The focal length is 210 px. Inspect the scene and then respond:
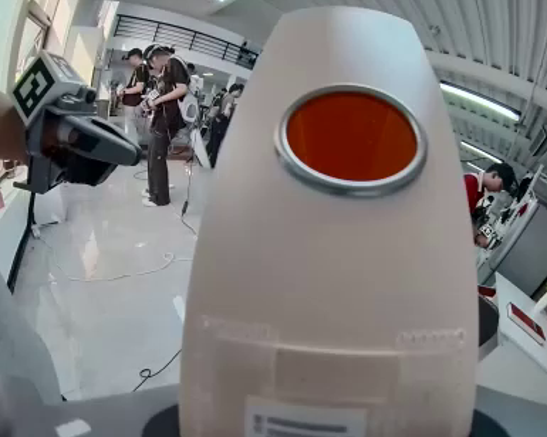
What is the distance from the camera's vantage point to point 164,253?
1732 millimetres

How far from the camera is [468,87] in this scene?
7.743 ft

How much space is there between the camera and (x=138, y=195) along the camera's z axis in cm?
256.3

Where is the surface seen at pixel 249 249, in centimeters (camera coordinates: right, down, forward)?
(-0.7, 0.9, 6.6)

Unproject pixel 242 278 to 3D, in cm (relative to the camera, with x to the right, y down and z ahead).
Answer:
(-1.0, 1.7, 6.3)

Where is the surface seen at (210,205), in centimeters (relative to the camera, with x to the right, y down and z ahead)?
(-2.1, -0.5, 7.6)

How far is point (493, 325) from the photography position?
493mm

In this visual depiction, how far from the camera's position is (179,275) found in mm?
1535

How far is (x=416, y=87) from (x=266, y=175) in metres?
0.083

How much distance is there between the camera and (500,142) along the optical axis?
10.565 feet

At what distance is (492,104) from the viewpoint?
1795mm

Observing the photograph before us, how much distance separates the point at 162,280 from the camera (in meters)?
1.473

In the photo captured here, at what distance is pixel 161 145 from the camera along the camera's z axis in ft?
7.521

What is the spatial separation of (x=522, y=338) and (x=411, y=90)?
120.8 centimetres
